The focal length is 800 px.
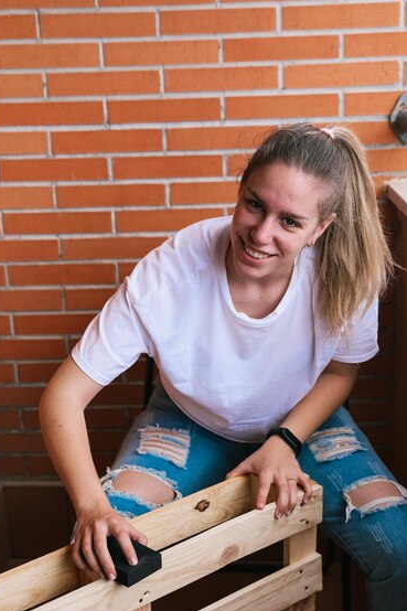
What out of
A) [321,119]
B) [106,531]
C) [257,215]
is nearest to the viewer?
[106,531]

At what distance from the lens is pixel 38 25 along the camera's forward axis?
2291 mm

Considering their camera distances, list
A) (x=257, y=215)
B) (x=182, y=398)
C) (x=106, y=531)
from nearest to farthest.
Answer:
(x=106, y=531) < (x=257, y=215) < (x=182, y=398)

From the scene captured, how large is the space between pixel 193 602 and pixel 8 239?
4.36ft

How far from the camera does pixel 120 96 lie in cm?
235

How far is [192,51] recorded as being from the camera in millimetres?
2312

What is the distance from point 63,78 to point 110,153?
25 centimetres

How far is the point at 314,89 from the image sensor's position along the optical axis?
235 cm

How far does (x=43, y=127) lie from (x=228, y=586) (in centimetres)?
161

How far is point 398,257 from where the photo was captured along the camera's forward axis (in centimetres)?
253

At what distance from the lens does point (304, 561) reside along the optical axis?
5.15 ft

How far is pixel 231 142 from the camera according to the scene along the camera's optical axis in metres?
2.40

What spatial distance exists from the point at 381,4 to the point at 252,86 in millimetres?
427

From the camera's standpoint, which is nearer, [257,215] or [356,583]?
[257,215]

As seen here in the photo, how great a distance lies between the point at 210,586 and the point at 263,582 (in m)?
1.25

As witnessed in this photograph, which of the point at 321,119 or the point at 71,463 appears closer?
the point at 71,463

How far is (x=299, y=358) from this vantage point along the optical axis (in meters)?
1.94

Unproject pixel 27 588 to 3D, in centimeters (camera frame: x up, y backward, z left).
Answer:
(-46, -131, 29)

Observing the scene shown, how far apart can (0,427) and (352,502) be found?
1.37 metres

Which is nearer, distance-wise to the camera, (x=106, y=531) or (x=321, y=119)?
(x=106, y=531)

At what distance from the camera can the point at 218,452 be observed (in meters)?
2.01

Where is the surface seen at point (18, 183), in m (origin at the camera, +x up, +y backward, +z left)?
(0.37, -2.43, 0.56)

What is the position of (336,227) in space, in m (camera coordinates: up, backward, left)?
(0.18, -1.84, -0.31)
